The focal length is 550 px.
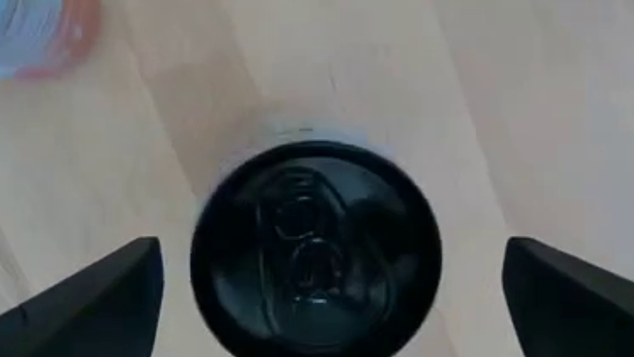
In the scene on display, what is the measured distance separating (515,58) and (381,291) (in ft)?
0.637

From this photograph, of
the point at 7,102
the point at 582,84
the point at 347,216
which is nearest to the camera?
the point at 347,216

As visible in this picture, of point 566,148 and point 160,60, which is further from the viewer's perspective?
point 566,148

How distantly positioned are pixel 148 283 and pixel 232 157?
0.177 metres

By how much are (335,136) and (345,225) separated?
157 millimetres

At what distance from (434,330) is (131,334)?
234mm

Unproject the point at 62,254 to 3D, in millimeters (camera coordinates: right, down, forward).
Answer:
(-126, 37, 267)

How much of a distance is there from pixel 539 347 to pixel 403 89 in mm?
191

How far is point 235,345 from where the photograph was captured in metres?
0.123

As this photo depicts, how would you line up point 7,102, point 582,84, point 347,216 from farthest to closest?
point 582,84
point 7,102
point 347,216

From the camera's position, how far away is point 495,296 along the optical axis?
0.297m

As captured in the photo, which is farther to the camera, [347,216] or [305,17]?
[305,17]

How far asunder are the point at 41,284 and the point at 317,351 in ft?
0.656

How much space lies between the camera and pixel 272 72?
10.44 inches

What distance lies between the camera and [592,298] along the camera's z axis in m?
0.084

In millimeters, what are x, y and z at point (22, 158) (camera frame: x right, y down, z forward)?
(-141, -9, 258)

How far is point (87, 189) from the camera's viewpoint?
0.264 meters

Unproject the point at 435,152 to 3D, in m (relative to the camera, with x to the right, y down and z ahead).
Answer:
(0.059, -0.013, 0.280)

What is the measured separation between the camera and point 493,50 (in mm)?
276

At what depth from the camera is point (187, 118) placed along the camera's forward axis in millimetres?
264

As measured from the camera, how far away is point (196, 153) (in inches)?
10.51

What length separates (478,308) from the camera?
29.7cm

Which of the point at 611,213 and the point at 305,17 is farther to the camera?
the point at 611,213
